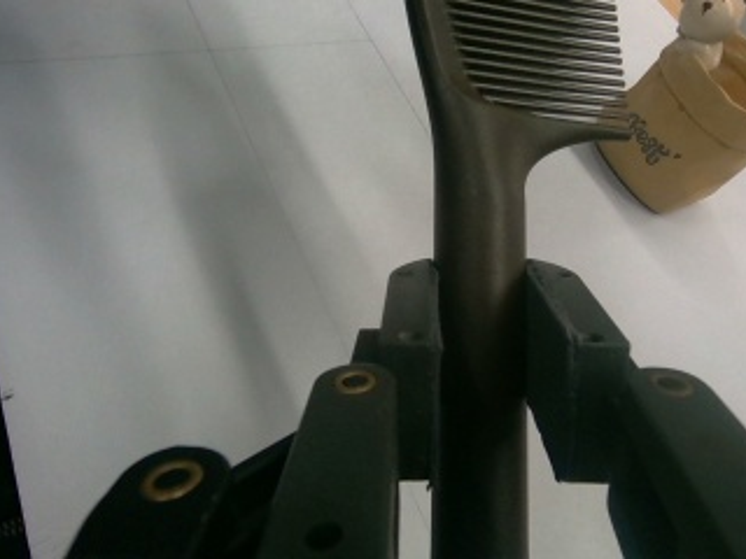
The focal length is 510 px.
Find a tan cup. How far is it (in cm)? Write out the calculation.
Position in the image: (709, 117)
Endpoints: (649, 72), (743, 166)
Size in pixels = sqrt((743 - 649)^2 + (166 - 72)^2) = 133 px
Real size: about 7.0 cm
Distance = focal length * real size / size in pixels = 510 * 7.0 / 133 = 26.8 cm
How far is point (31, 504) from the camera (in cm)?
15.0
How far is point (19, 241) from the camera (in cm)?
18.5
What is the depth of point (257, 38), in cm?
27.2
